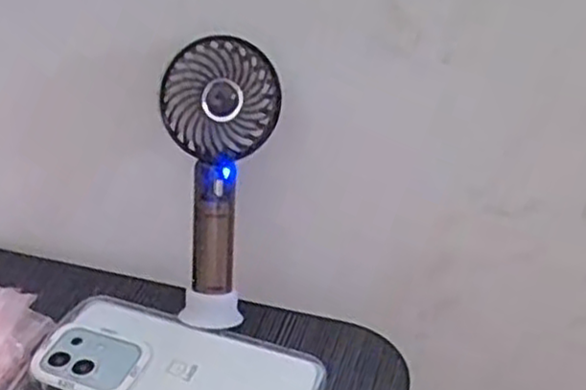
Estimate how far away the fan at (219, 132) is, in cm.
44.9
